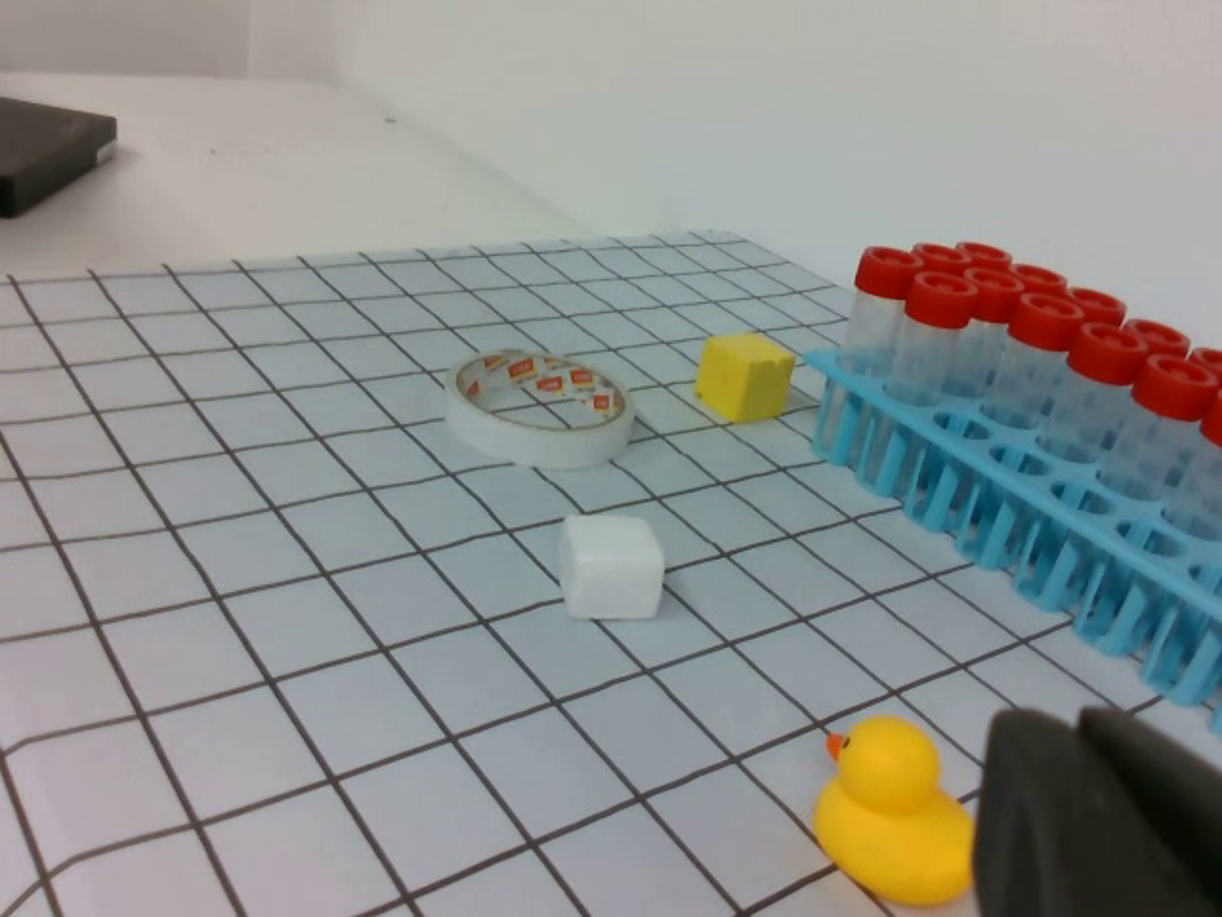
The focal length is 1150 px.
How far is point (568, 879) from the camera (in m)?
0.322
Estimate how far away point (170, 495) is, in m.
0.461
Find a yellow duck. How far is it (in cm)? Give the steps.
Location: (896, 812)
Opposite edges: (826, 849), (945, 793)
Span in the image = √((945 − 826)² + (849 − 793)²) = 132 px
Real span ≈ 3.8 cm
Distance = focal length × real span ÷ span in the image = 1150 × 3.8 ÷ 132 = 33.1 cm
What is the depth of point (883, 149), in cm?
77.2
